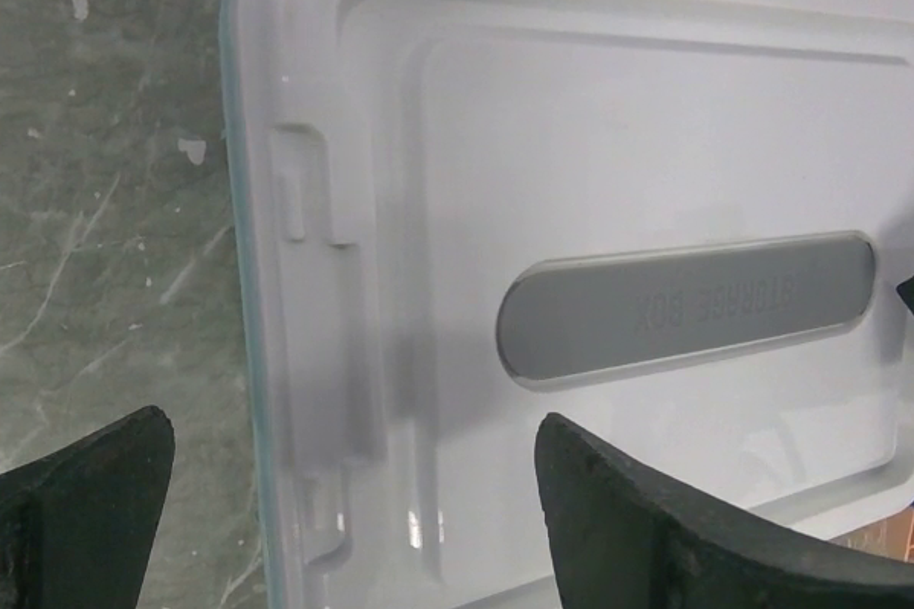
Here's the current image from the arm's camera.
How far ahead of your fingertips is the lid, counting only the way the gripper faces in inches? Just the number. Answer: 2.8
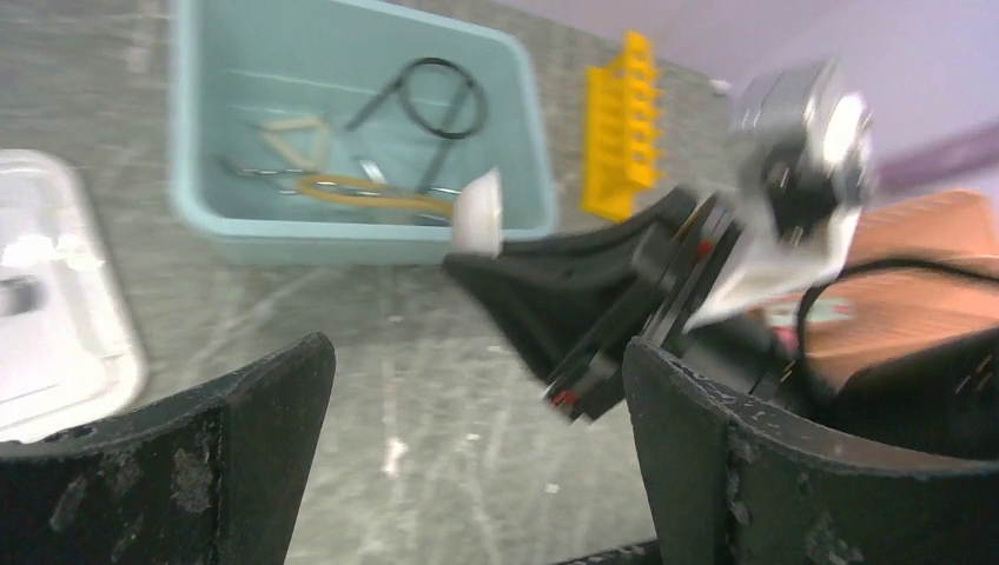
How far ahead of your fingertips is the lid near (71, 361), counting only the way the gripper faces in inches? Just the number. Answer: 4.4
